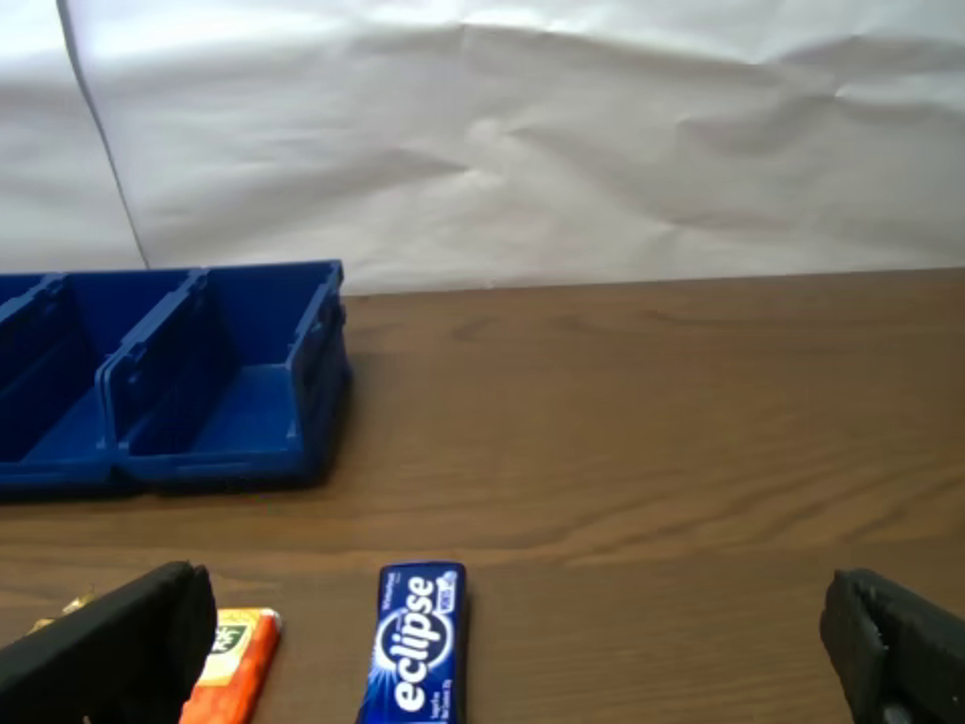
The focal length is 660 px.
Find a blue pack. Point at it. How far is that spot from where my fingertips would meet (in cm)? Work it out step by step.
Where the fingertips would meet: pixel (527, 570), depth ≈ 9.9 cm
Blue pack: pixel (413, 642), depth ≈ 26.2 cm
Ahead = object depth − fingertip depth = 26.2 − 9.9 = 16.3 cm
Right of the fingertips ≈ -4.5 cm
Down from the fingertips ≈ 7.9 cm
Total distance = √(ahead² + right² + down²) = √(16.3² + (-4.5)² + 7.9²) = 18.7 cm
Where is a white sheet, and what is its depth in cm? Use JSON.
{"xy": [549, 139], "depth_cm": 56.1}
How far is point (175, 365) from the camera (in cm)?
40.2
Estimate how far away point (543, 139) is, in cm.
56.1
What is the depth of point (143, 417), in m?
0.364
